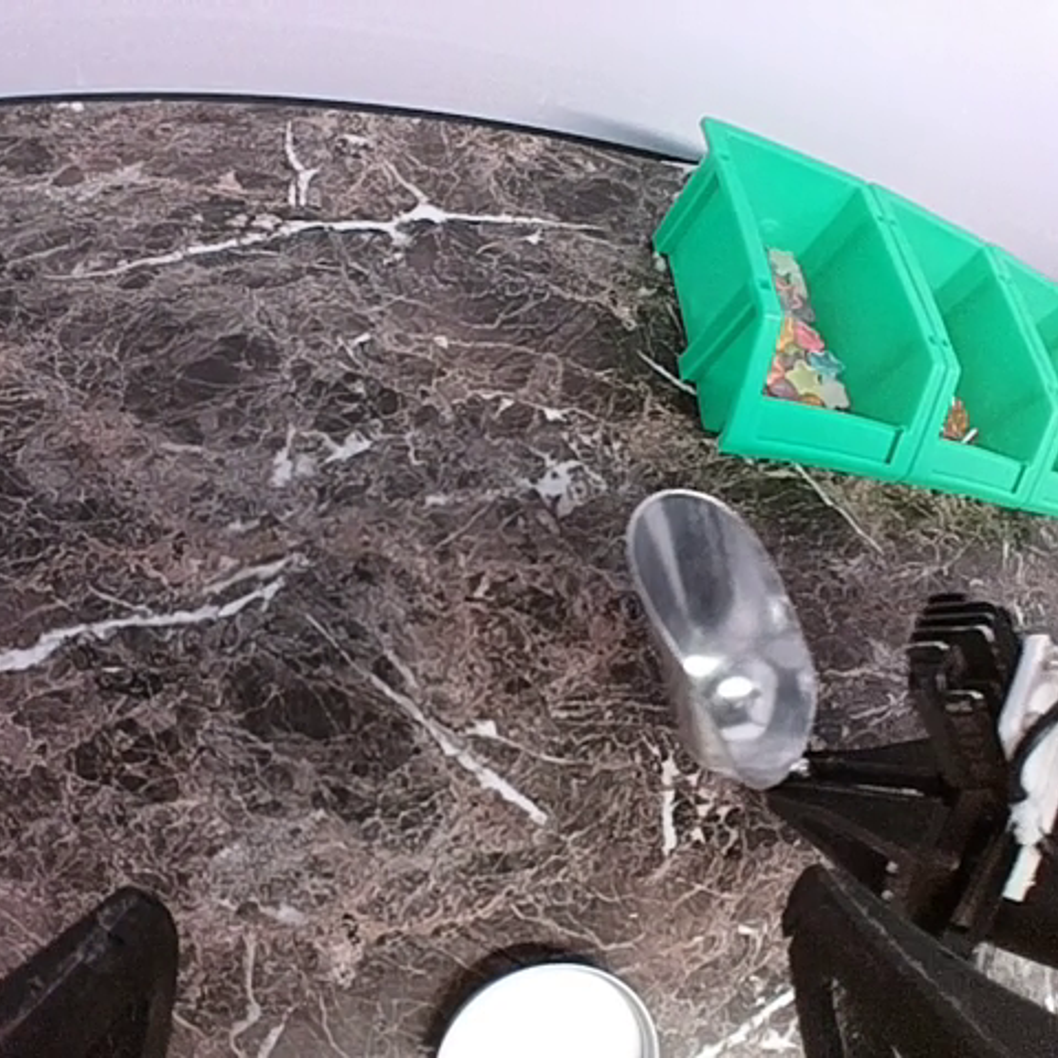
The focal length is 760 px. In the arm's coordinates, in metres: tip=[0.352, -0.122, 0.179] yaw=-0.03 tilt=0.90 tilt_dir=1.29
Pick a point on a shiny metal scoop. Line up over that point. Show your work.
Shiny metal scoop: at (728, 633)
Going straight down, the gripper lands at: (334, 890)
Gap right in the image ~ 0.132 m
Gap up in the image ~ 0.088 m
Image right, in the arm's axes = (cos(yaw), sin(yaw)) = (cos(-0.03), sin(-0.03)) = (1.000, -0.030)
Image up, in the arm's axes = (-sin(yaw), cos(yaw)) = (0.030, 1.000)
Move = gap right * image right + gap up * image up = 0.132 * (1.000, -0.030) + 0.088 * (0.030, 1.000) = (0.135, 0.084) m
Target = tip + move = (0.352, -0.122) + (0.135, 0.084) = (0.487, -0.038) m
Length of the move = sqrt(0.135**2 + 0.084**2) = 0.159 m
Already lined up (within 0.02 m)? 0.159 >= 0.02, so no
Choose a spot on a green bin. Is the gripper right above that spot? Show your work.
Green bin: at (898, 384)
Going straight down, the gripper lands at: (334, 890)
Gap right in the image ~ 0.267 m
Gap up in the image ~ 0.227 m
Image right, in the arm's axes = (cos(yaw), sin(yaw)) = (cos(-0.03), sin(-0.03)) = (1.000, -0.030)
Image up, in the arm's axes = (-sin(yaw), cos(yaw)) = (0.030, 1.000)
Move = gap right * image right + gap up * image up = 0.267 * (1.000, -0.030) + 0.227 * (0.030, 1.000) = (0.274, 0.219) m
Target = tip + move = (0.352, -0.122) + (0.274, 0.219) = (0.626, 0.097) m
Length of the move = sqrt(0.274**2 + 0.219**2) = 0.351 m
Lined up (within 0.02 m)? 0.351 >= 0.02, so no
